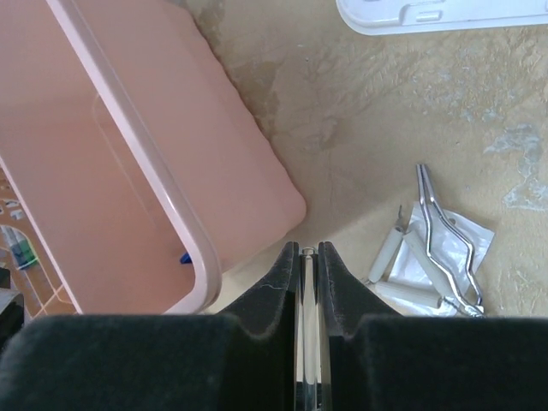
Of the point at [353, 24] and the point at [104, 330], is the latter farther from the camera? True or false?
false
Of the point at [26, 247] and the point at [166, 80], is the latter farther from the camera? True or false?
false
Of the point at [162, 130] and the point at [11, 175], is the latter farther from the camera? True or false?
true
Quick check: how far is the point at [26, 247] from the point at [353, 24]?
approximately 60.6 centimeters
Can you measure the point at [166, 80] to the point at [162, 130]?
approximately 5.6 centimeters
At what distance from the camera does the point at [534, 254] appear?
approximately 23.1 centimeters
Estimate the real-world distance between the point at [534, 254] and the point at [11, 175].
approximately 45.7 centimeters
